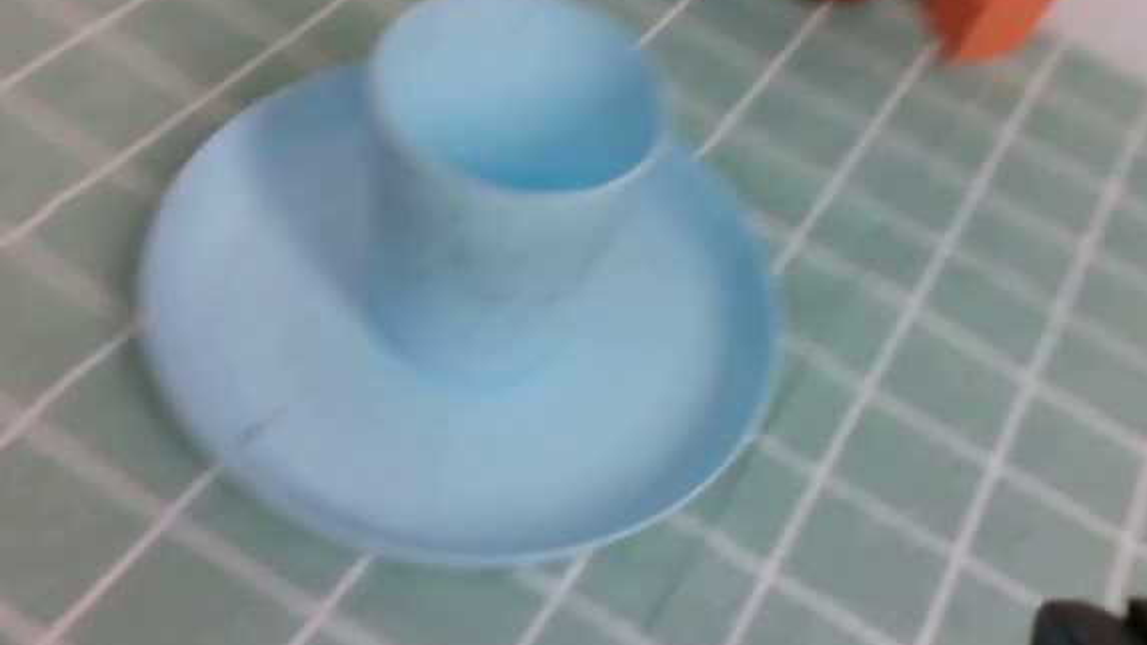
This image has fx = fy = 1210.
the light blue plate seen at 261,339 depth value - 35.9 centimetres.
